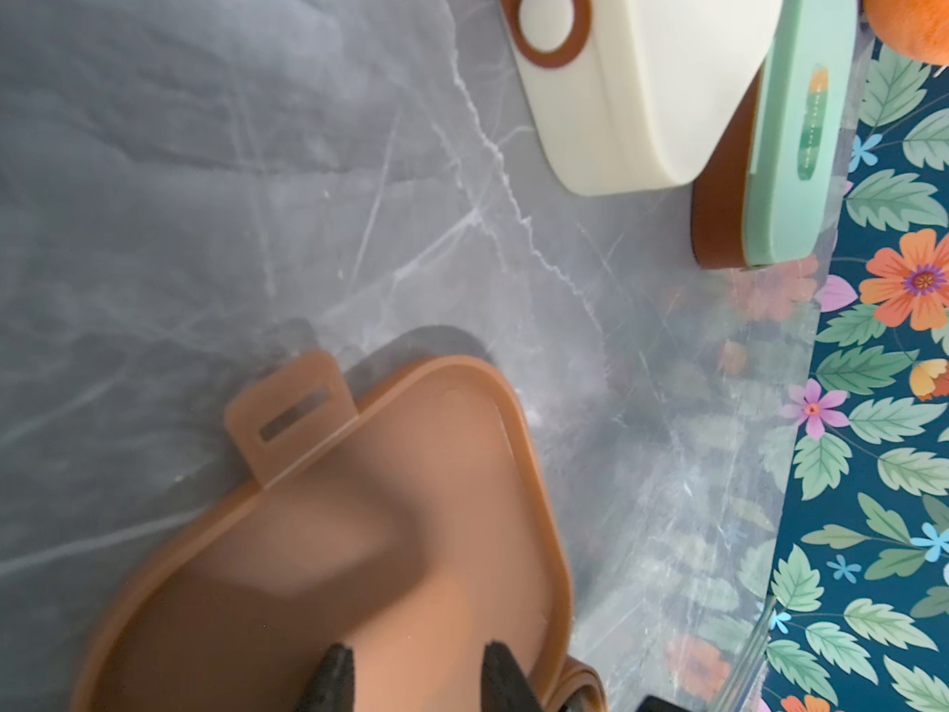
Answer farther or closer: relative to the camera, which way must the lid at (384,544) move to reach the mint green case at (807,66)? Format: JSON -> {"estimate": "farther"}
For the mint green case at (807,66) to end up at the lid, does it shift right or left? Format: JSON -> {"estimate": "left"}
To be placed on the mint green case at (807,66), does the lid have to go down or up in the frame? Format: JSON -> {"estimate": "up"}
